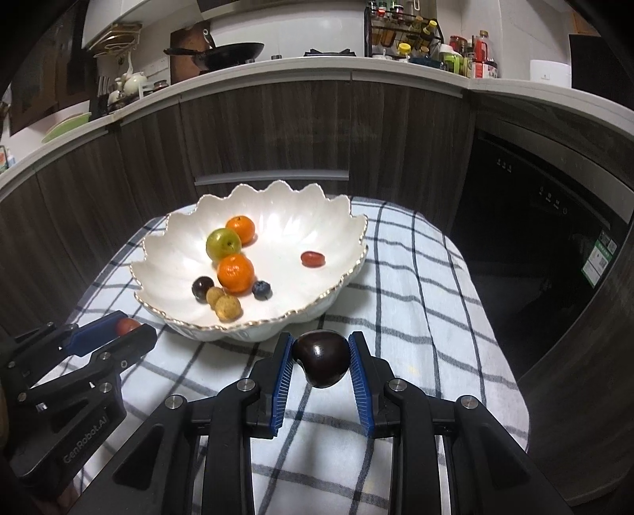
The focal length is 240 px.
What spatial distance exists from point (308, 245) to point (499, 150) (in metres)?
0.569

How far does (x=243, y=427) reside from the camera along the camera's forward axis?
59 mm

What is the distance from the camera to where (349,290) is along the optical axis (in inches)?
10.96

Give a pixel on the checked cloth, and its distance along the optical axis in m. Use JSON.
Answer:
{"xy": [416, 317], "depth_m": 0.234}

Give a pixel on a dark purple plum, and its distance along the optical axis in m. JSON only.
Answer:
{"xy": [322, 363], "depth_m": 0.105}

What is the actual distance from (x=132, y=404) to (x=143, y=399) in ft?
0.054

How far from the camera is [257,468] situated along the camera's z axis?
135 mm

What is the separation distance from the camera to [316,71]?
53.7 cm

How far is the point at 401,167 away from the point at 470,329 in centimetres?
65.5

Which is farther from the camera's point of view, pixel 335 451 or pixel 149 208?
pixel 149 208

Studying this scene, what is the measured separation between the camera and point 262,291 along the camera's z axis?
259 millimetres

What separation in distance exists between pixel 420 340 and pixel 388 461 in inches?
4.65

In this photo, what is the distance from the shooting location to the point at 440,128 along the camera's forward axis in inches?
23.86

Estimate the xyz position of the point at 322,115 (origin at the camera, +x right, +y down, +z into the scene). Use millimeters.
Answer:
(8, -484, 633)

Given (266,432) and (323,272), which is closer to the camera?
(266,432)

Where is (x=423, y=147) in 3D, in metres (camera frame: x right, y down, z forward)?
(0.332, -0.405, 0.662)

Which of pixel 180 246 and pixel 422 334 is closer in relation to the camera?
pixel 422 334

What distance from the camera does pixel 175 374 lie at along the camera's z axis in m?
0.195

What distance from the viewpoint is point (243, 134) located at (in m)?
0.686
